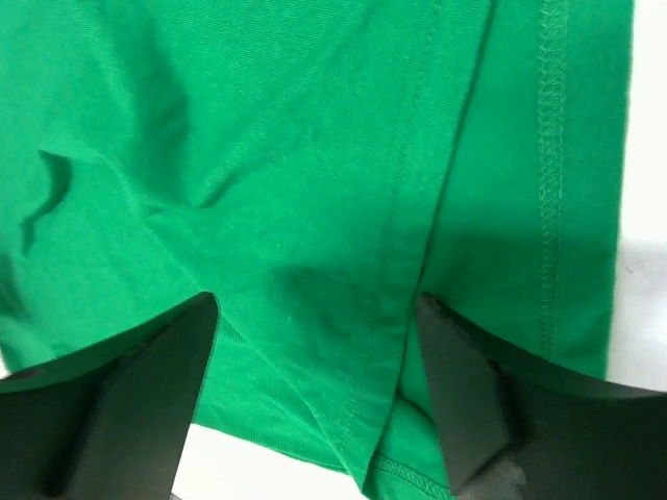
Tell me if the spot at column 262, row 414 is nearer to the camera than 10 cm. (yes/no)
no
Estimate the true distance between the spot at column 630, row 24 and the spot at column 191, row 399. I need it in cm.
14.8 cm
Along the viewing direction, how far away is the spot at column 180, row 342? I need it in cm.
11.2 cm
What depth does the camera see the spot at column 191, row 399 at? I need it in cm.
12.2 cm
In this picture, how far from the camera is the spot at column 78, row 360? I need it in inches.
3.3 in
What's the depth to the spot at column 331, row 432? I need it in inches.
7.5 in
